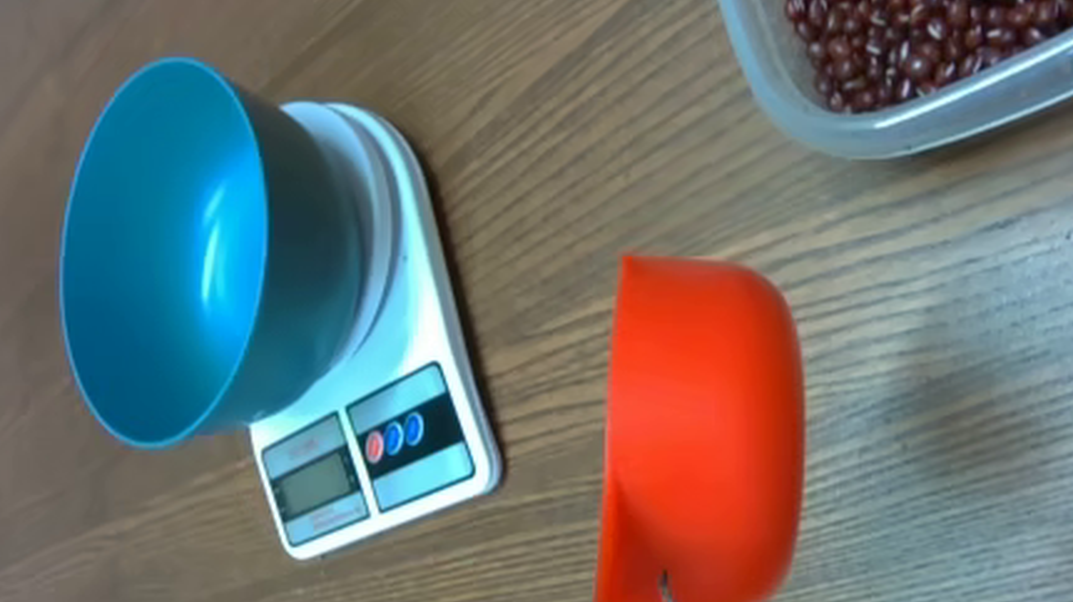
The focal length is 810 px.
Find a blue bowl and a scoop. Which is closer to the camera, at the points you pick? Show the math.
Blue bowl: pixel (210, 277), depth ≈ 41.8 cm
Scoop: pixel (700, 439), depth ≈ 10.2 cm
Depths: 10.2 < 41.8
Closer to the camera: scoop
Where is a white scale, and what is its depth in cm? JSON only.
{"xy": [374, 451], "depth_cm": 38.9}
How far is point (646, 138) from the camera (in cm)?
33.5
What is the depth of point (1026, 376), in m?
0.26
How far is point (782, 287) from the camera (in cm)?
30.1
